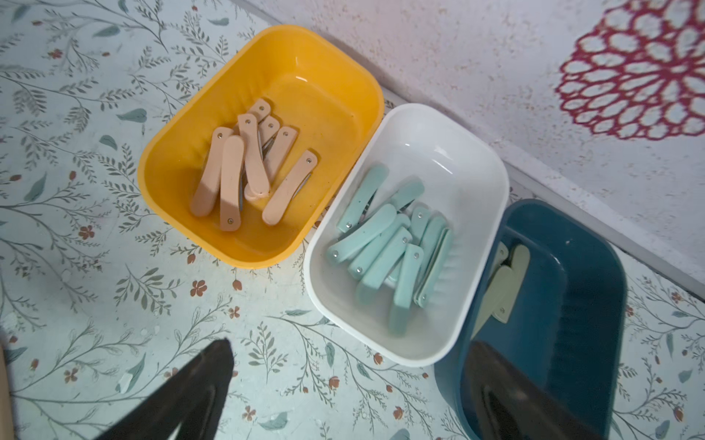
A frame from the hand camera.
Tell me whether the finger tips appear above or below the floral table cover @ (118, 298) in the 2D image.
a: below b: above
a: below
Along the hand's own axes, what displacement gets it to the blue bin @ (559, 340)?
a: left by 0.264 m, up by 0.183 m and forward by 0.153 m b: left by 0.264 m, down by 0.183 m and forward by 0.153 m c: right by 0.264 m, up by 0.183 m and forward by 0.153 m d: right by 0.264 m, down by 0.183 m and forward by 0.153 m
d: right by 0.264 m, down by 0.183 m and forward by 0.153 m
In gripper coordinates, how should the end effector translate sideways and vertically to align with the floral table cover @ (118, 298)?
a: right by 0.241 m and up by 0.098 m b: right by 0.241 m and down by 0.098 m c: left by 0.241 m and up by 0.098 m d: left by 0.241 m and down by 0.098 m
d: left by 0.241 m and down by 0.098 m
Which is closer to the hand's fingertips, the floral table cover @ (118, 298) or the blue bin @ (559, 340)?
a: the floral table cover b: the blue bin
a: the floral table cover
